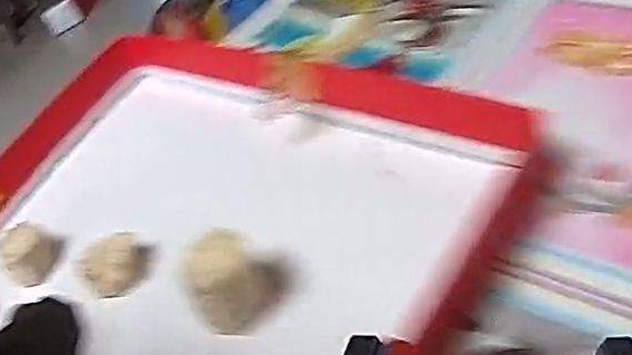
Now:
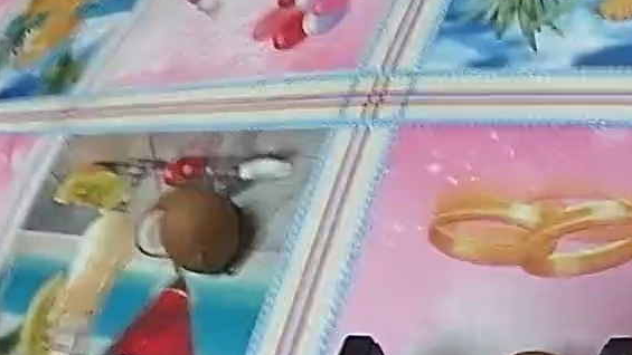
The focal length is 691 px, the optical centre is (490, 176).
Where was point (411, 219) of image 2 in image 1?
out of view
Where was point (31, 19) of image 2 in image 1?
out of view
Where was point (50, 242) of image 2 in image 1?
out of view
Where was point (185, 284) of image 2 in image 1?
out of view
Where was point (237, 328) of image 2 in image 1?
out of view
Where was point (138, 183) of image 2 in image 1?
out of view
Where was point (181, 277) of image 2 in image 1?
out of view
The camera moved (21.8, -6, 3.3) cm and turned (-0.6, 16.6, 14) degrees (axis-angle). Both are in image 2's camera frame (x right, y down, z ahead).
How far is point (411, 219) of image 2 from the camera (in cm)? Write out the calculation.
Same point in image 1: out of view, so can't triangulate
Estimated depth: about 17.2 cm
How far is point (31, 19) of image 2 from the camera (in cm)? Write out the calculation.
Same point in image 1: out of view, so can't triangulate
Estimated depth: about 31.9 cm
